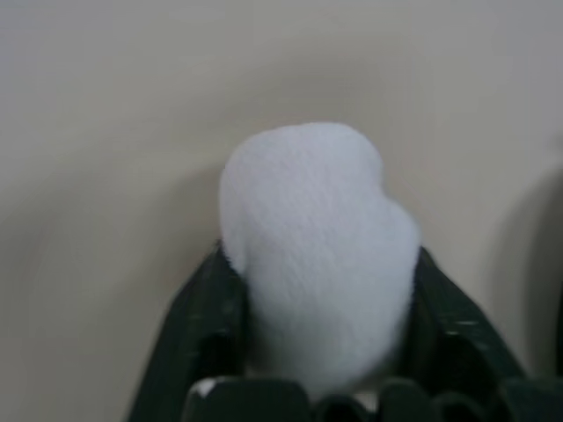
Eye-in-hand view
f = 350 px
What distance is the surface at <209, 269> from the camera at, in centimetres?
7.3 centimetres.
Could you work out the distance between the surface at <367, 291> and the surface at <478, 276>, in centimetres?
6.6 centimetres.
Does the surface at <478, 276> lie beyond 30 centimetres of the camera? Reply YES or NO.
NO.
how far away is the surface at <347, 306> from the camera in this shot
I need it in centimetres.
6.3 centimetres.
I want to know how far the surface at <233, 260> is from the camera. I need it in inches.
2.9 inches.
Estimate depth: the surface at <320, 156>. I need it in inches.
3.0 inches.
